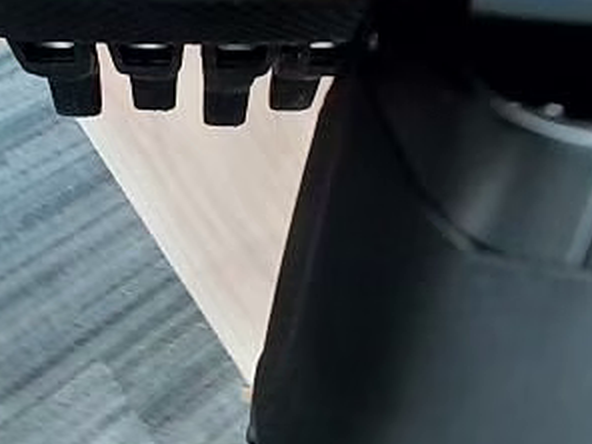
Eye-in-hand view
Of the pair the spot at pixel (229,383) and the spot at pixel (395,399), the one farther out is the spot at pixel (229,383).
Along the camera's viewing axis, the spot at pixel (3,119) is 57 cm out.
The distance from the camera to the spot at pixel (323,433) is 5 cm.
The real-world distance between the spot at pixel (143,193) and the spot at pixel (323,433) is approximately 57 cm.
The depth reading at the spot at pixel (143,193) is 59 cm.
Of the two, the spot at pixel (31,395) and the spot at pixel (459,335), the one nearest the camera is the spot at pixel (459,335).
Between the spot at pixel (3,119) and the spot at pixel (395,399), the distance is 62 cm.
